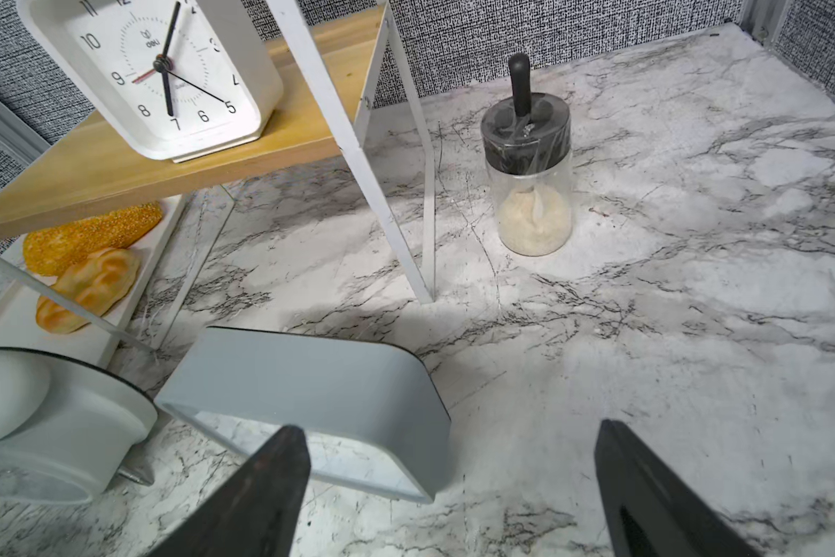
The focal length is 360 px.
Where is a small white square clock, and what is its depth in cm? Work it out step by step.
Position in the image: (141, 23)
Opposite edges: (84, 94), (244, 10)
Apparent size = √((244 − 84)² + (94 − 10)²) = 181 px
Real size ≈ 9.4 cm
Depth = focal length × real size / apparent size = 360 × 9.4 / 181 = 18.7 cm
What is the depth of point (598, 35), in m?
0.52
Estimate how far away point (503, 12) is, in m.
0.51
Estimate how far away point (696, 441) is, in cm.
20.8
